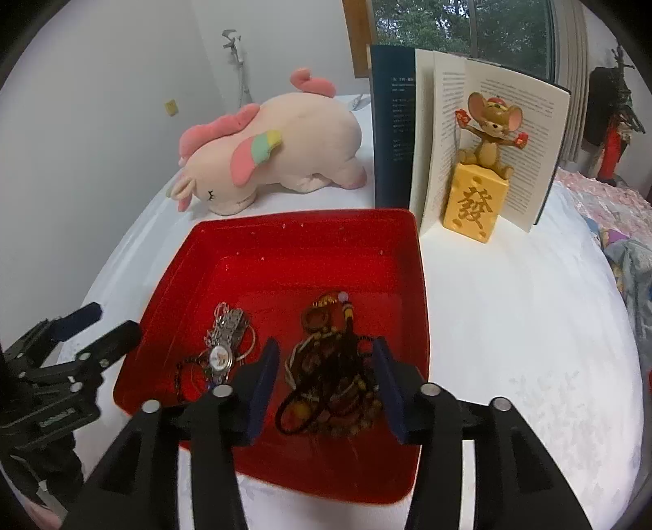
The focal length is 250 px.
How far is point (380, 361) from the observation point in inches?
3.80

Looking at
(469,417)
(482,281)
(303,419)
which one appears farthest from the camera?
(482,281)

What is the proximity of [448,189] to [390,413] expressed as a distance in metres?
0.283

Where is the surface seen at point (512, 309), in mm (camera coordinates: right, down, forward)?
(192, 43, 204)

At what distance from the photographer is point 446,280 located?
0.244m

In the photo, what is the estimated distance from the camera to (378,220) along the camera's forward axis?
236 mm

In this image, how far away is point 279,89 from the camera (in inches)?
54.71

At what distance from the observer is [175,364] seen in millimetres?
227

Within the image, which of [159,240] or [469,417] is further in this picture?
[159,240]

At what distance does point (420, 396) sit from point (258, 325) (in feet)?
0.678

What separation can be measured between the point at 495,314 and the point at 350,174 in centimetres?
27.0

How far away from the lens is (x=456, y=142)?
0.759 feet

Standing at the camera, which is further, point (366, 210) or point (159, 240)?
point (159, 240)

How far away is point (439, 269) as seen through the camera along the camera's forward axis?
0.840ft

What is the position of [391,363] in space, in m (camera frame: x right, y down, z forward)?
(0.026, 0.039, 0.091)

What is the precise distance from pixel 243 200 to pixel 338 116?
0.194m

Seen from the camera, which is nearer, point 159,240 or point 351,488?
point 351,488

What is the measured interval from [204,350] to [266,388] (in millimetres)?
191

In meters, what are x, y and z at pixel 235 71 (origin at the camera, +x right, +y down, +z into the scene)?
(-0.609, -1.337, 1.260)

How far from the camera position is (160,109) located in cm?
97.9

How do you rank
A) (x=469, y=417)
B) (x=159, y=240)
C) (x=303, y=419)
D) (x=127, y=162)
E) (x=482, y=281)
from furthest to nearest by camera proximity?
(x=127, y=162)
(x=159, y=240)
(x=482, y=281)
(x=303, y=419)
(x=469, y=417)

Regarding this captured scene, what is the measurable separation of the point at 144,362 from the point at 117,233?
1.121m

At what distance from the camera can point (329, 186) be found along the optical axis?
0.394m
